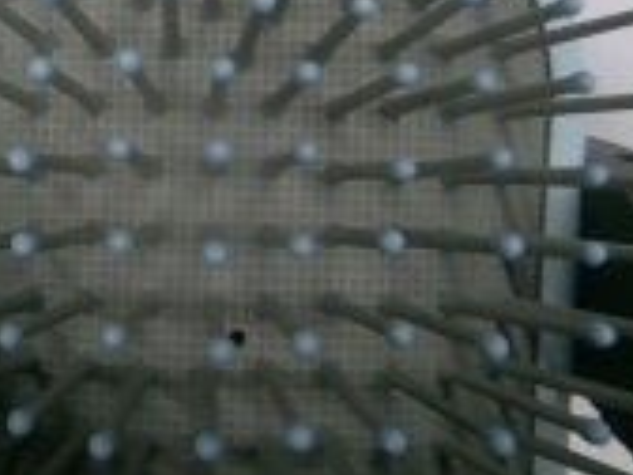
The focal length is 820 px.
Checking: how far is point (250, 197) from point (197, 156) (millimeters)? -> about 7 millimeters
For this image, is point (273, 145) less than 140 millimeters away from the camera? -> yes
So how far away from us is point (250, 197) in this picture (millimeters)? -> about 81 millimeters
For the log: distance between point (273, 145) and point (58, 197) (millimeters)? -> about 22 millimeters
How far is point (58, 197) from where the picture was taken (millimeters)? -> about 78 millimeters
Need depth of point (243, 292) from the camera. Give it in millimeters. -> about 81 millimeters
In this photo, does point (175, 280) lie less than 200 millimeters from the point the shot was taken from? -> yes
Tell me the distance between point (243, 292) and point (536, 273). Give it in millimeters. -> about 32 millimeters
